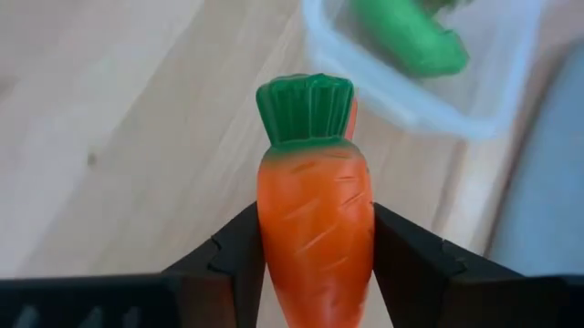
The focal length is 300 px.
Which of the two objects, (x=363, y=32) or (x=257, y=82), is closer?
(x=257, y=82)

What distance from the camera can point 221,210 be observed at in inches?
6.13

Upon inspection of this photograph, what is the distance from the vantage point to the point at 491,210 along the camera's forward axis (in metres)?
0.210

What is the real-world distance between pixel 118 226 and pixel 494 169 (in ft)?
0.815

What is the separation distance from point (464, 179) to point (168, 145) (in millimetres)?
195

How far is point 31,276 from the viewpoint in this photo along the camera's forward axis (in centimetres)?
12.7

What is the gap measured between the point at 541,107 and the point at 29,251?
341 millimetres

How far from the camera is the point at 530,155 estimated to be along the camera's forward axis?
21.7cm

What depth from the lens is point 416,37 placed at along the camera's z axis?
0.187 meters

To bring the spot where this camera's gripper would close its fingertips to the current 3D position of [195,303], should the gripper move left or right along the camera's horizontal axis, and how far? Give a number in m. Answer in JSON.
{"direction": "left", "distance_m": 0.025}

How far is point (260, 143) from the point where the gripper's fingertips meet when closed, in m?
0.074

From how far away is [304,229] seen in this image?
8.5 cm

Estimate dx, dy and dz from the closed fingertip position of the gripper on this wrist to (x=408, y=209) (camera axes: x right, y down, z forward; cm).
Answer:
(6.3, 0.8, 8.0)

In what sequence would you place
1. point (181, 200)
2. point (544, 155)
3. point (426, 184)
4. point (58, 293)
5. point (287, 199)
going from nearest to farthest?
point (58, 293), point (287, 199), point (181, 200), point (426, 184), point (544, 155)

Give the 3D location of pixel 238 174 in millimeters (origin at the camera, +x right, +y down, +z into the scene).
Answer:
(-30, 4, 162)

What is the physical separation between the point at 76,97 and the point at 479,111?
265 mm

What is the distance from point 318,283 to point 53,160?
13.6 centimetres

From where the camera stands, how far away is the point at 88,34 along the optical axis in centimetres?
15.3

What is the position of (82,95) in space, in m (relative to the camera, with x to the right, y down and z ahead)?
(-0.106, -0.036, 0.147)

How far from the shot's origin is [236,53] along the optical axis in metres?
0.176

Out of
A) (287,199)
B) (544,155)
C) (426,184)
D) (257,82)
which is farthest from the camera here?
(544,155)

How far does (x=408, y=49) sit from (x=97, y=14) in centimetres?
18.2

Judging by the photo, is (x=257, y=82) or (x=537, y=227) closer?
(x=257, y=82)

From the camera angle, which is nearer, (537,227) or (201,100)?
(201,100)

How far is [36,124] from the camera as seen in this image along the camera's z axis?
13.8 cm

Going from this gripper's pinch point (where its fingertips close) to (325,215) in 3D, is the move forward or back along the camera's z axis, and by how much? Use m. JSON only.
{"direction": "back", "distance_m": 0.026}

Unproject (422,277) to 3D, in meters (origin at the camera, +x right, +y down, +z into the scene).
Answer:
(0.030, 0.026, 0.070)
